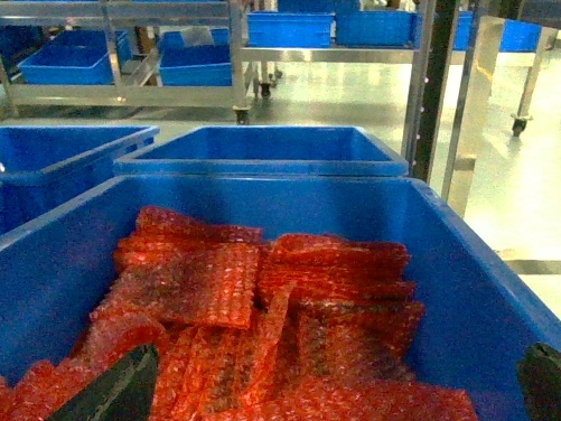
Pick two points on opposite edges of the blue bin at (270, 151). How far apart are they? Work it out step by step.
Physical span ≈ 35.5 cm
Opposite edges: (140, 151), (392, 151)
Span in pixels = 392 − 140 = 252 px
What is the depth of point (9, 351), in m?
0.312
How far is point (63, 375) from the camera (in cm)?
28.1
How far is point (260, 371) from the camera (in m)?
0.316
